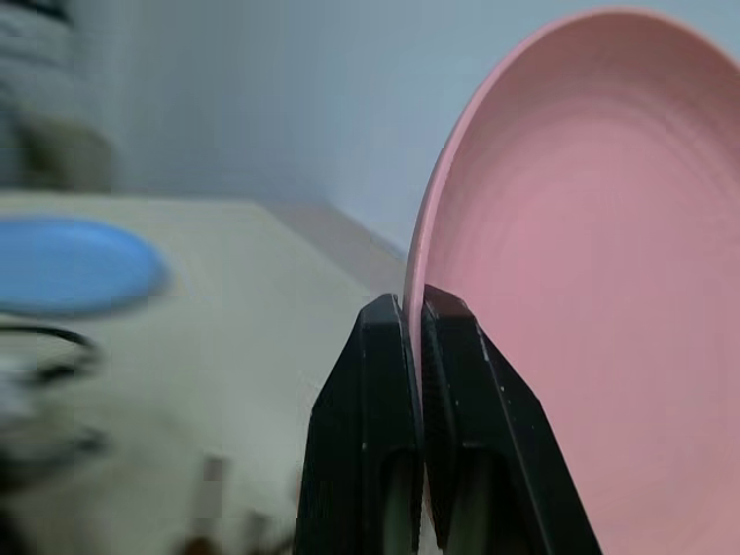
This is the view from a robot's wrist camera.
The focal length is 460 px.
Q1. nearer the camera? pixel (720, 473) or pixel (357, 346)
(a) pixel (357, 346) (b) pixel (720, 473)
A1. (a) pixel (357, 346)

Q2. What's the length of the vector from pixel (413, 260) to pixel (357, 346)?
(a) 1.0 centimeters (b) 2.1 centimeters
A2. (b) 2.1 centimeters

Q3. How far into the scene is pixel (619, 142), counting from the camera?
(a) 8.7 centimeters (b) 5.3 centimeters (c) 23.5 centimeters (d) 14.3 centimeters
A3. (d) 14.3 centimeters

